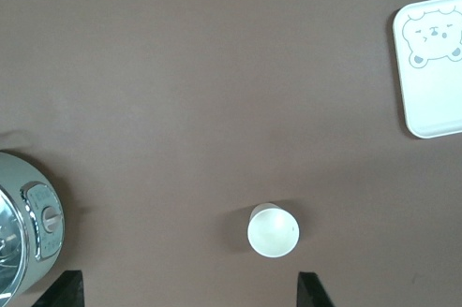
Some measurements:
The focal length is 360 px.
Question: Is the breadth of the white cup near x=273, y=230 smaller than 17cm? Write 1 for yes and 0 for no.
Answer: 1

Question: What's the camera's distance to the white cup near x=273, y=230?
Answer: 55cm

